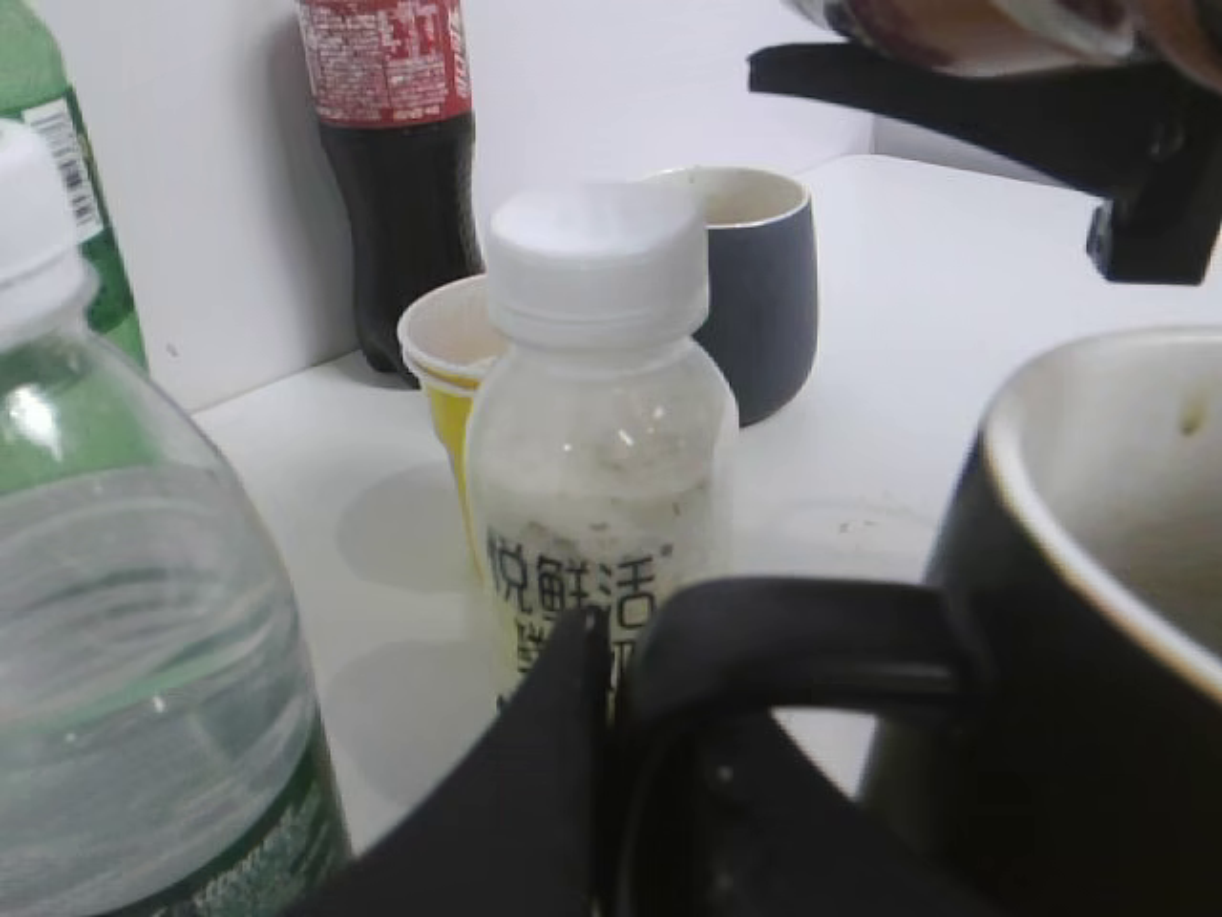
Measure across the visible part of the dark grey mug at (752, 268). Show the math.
Real size ≈ 10.3 cm
Edges: (729, 167), (785, 403)
Apparent size = √((785 - 729)² + (403 - 167)²) = 243 px
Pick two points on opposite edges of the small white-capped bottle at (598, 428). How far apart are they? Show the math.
Real size ≈ 5.2 cm
Edges: (467, 439), (735, 417)
Apparent size = √((735 - 467)² + (439 - 417)²) = 269 px
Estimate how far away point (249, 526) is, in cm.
13.9
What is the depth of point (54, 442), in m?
0.12
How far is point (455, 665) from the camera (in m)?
0.27
